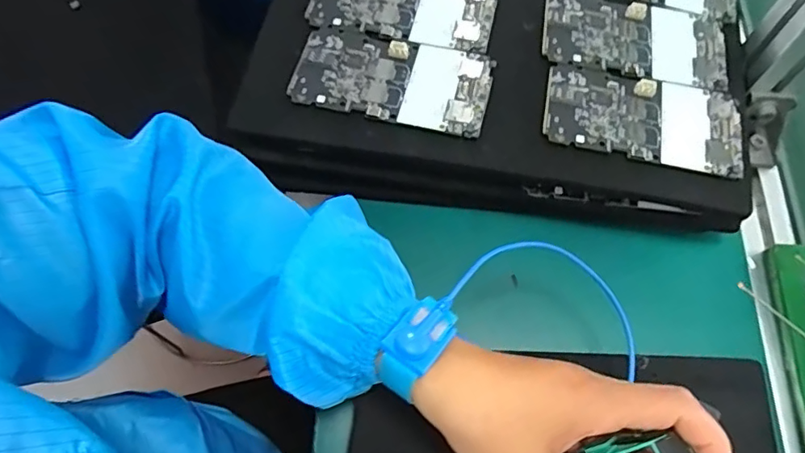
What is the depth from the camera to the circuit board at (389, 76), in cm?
36.3
